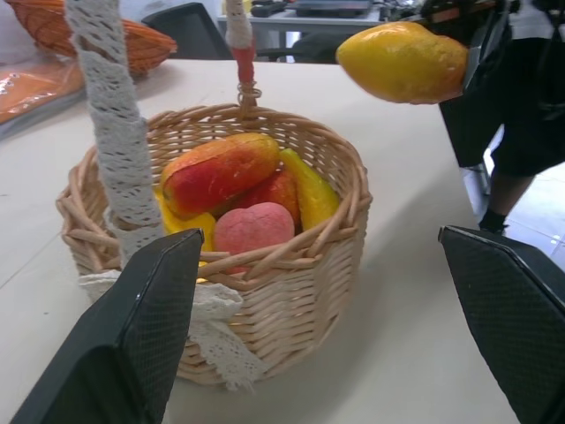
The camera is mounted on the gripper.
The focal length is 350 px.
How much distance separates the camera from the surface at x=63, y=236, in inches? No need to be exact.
7
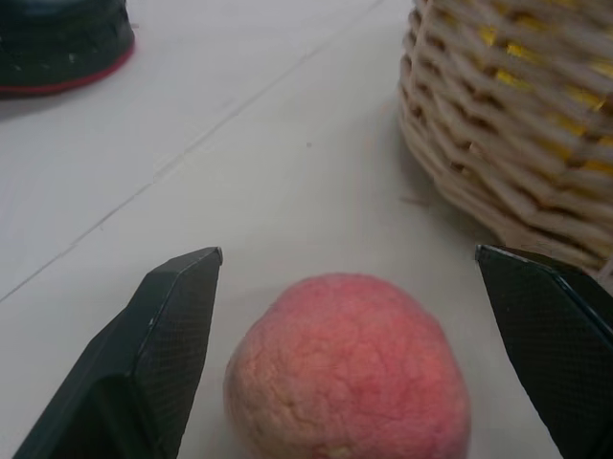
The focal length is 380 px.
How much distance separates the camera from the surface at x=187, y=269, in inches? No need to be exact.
3
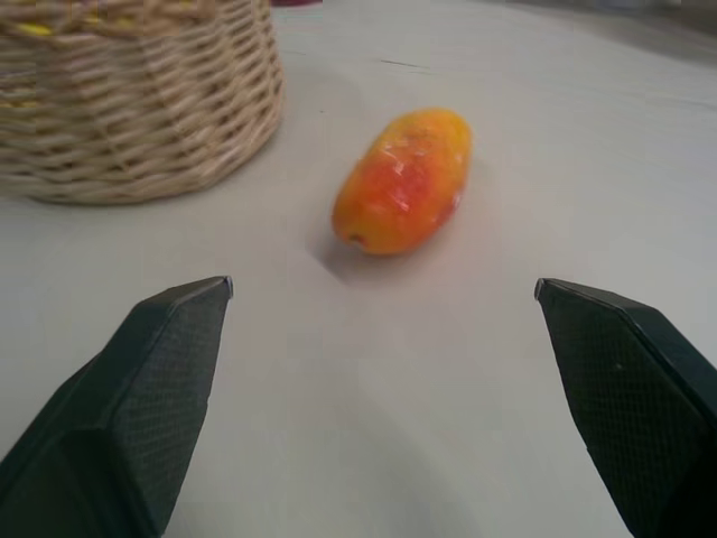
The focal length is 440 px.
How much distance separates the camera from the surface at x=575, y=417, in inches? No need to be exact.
3
